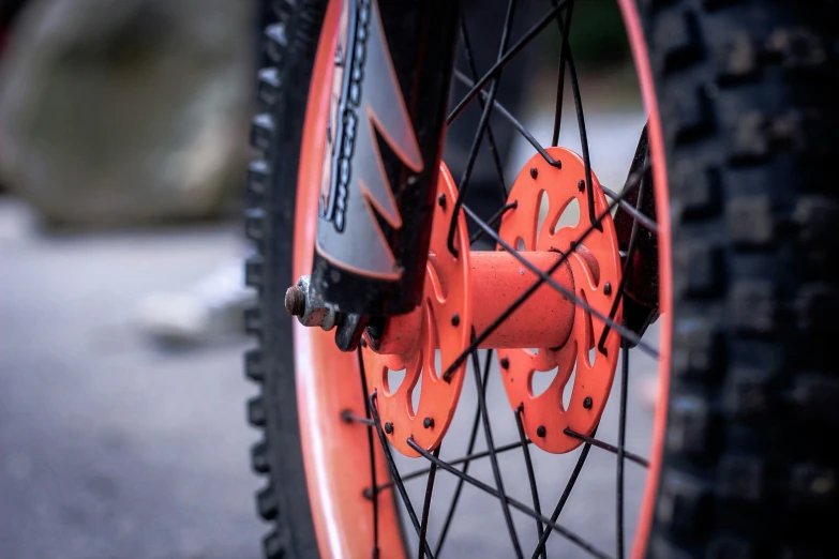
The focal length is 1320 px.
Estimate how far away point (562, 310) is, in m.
0.43
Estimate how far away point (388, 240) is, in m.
0.40
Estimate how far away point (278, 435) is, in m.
0.52
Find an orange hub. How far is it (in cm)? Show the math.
Pixel: (521, 330)
Endpoints: (403, 452), (600, 191)
Apparent span = sqrt((600 - 403)^2 + (452 - 191)^2) = 327 px
Actual span: about 10.8 cm
Distance = focal length * actual span / apparent span = 1320 * 10.8 / 327 = 43.6 cm
